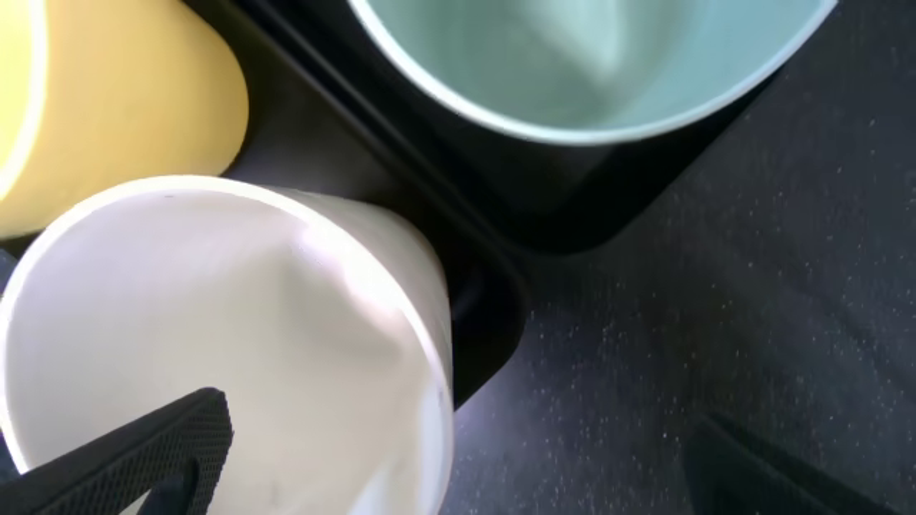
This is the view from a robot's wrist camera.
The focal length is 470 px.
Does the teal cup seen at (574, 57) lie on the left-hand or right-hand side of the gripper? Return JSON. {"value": "right"}
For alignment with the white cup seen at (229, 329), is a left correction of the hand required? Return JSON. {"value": true}
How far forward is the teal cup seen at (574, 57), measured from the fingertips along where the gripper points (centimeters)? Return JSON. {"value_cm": 9.5}
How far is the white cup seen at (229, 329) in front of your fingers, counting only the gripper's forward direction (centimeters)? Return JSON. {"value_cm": 3.9}
